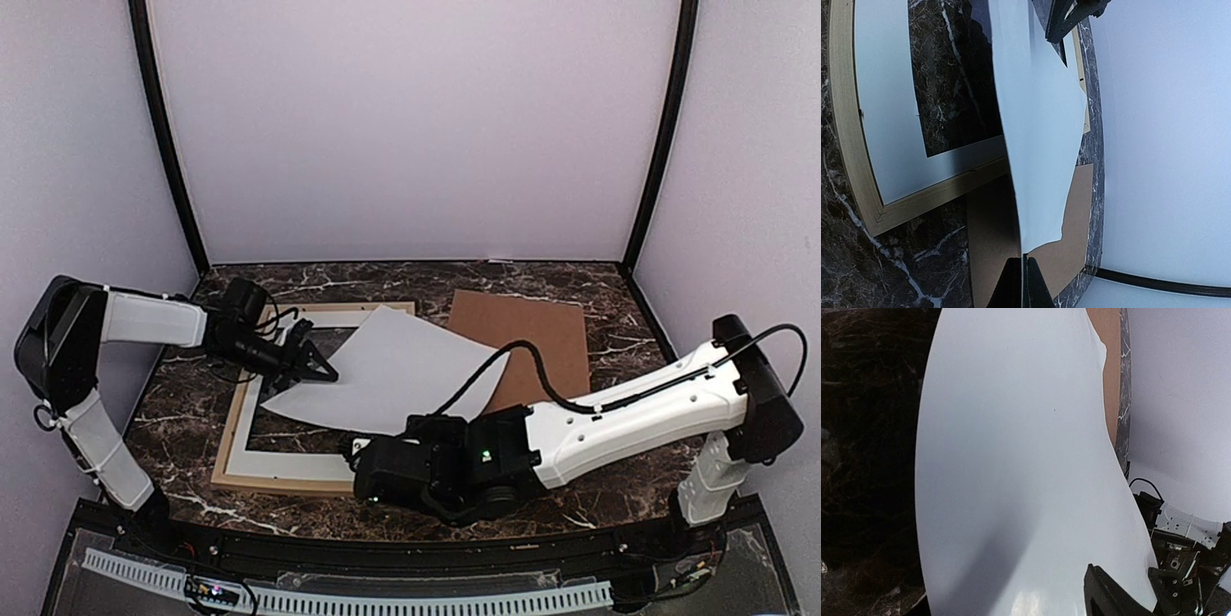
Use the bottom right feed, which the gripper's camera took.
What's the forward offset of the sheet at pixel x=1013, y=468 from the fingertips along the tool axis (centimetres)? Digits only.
6.9

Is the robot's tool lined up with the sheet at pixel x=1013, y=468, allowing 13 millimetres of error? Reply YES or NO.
NO

